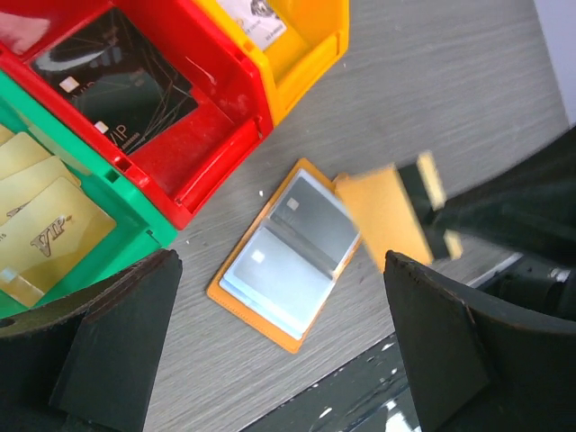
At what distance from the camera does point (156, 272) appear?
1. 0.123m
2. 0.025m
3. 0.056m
1. 0.123m
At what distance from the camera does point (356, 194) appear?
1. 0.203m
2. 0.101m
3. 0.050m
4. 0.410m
1. 0.203m
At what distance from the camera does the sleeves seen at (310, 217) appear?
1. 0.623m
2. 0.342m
2. 0.342m
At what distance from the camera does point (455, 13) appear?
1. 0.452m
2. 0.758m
1. 0.452m
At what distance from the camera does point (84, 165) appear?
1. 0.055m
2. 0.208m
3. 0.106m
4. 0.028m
2. 0.208m
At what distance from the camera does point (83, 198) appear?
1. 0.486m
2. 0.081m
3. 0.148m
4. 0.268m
4. 0.268m
